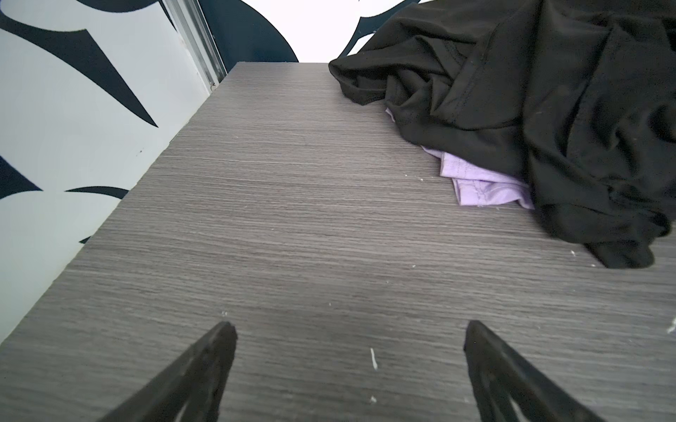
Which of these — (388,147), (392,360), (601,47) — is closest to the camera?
(392,360)

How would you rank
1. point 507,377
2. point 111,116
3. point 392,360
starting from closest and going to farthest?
point 507,377 < point 392,360 < point 111,116

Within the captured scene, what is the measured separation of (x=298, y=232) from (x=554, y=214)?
192mm

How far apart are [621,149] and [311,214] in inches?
8.93

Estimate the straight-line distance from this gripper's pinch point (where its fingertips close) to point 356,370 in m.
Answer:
0.059

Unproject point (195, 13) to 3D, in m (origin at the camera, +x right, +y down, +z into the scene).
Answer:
(-0.240, -0.283, 0.377)

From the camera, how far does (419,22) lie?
0.851 feet

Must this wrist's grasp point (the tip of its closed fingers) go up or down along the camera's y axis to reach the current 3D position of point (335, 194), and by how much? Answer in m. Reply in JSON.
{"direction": "up", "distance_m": 0.058}

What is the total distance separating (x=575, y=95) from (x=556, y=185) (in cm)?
5.7

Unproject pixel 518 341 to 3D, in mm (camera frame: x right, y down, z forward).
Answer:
(104, 78, 141)

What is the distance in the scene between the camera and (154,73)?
0.335 m

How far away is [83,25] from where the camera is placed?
0.253 meters

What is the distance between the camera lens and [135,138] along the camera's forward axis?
31.4 cm

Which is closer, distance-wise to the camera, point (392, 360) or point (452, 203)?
point (392, 360)

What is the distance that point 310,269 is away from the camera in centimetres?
17.5

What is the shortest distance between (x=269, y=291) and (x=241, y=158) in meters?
0.153

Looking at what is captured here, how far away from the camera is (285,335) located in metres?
0.150

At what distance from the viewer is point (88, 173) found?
0.869ft

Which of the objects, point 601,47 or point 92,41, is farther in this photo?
point 92,41

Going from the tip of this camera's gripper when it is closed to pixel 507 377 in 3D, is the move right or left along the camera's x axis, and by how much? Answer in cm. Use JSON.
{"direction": "right", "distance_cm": 5.2}

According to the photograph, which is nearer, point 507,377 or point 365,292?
point 507,377

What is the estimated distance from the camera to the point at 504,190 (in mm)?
196

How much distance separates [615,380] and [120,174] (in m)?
0.481

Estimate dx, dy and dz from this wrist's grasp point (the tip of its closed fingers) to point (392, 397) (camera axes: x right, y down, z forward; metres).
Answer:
(0.027, 0.049, 0.035)

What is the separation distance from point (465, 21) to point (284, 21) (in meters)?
0.280

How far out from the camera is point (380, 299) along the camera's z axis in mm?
160

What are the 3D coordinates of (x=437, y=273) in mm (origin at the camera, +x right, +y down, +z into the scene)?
(66, 48, 169)
